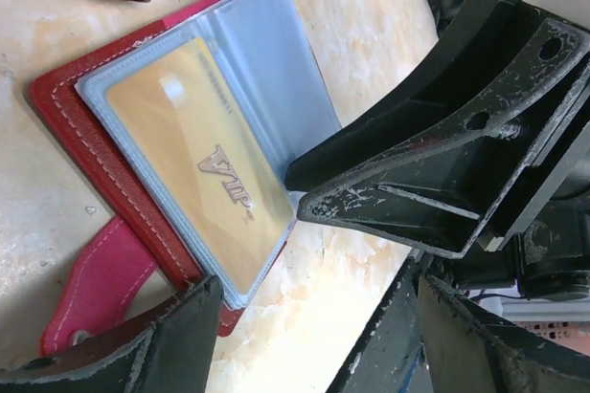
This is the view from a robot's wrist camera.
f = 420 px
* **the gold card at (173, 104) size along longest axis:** 0.085 metres
